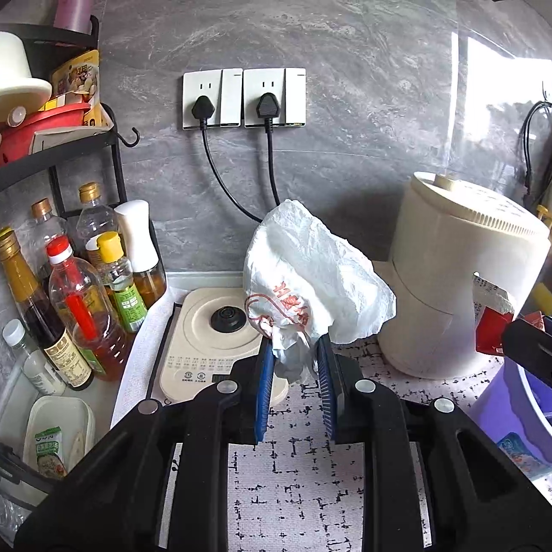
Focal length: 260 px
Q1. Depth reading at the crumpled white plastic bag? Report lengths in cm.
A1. The crumpled white plastic bag sits about 10.6 centimeters away.

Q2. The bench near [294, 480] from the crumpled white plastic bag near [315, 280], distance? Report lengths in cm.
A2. I get 25.3 centimeters.

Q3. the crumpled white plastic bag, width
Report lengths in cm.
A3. Close to 5.4 centimeters.

